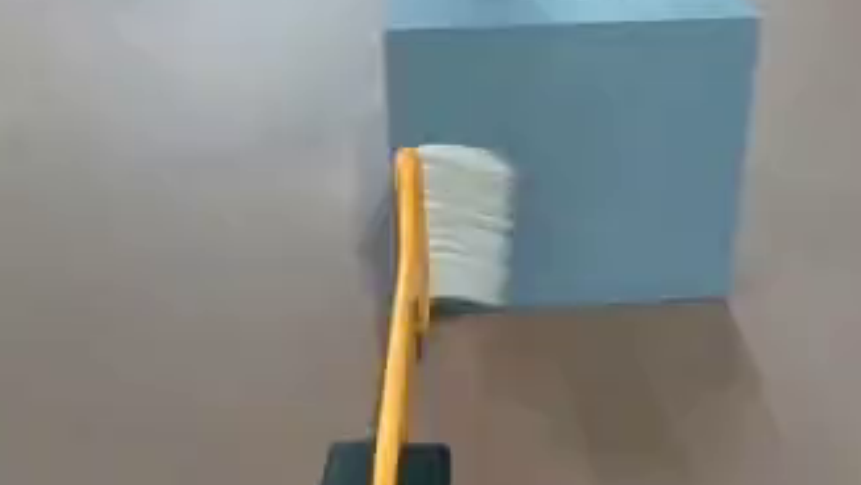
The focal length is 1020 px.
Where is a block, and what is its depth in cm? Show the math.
Position in the image: (588, 54)
Opposite edges: (388, 118), (749, 118)
Size in pixels = 749 - 388 = 361 px
True size ≈ 8.6 cm
Depth = focal length × true size / size in pixels = 1020 × 8.6 / 361 = 24.3 cm
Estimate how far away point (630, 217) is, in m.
0.256
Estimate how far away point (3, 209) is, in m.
0.325
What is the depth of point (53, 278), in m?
0.288
